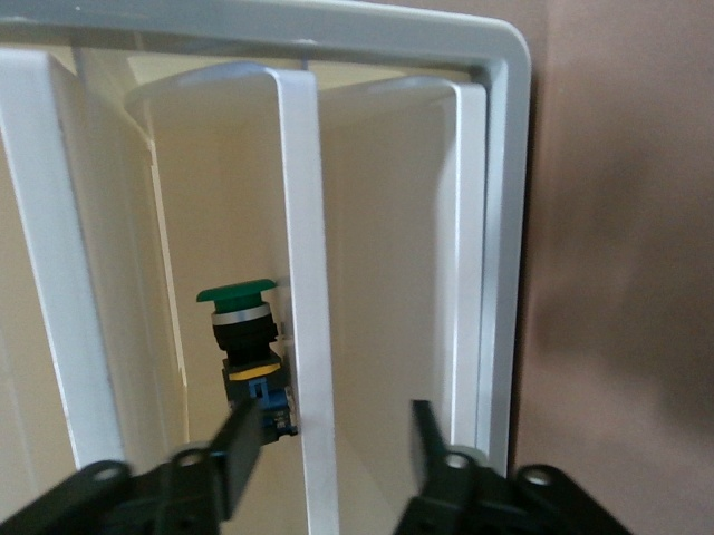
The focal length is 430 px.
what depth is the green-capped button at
8.1 inches
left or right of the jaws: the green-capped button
left
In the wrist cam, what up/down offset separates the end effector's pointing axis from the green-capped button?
1.9 inches up
